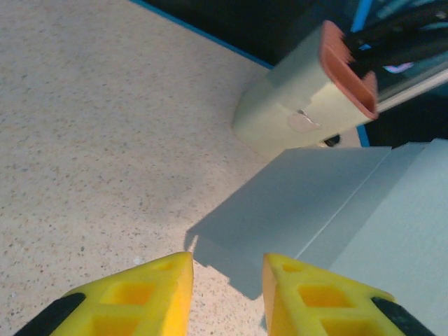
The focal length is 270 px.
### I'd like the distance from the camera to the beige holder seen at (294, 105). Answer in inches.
About 15.8 inches.

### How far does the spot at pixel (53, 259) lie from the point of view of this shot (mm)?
About 282 millimeters.

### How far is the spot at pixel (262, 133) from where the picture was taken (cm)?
About 46.9 centimeters.

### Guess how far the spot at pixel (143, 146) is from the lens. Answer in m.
About 0.385 meters.

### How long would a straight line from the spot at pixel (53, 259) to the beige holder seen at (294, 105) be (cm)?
About 35.9 centimeters.

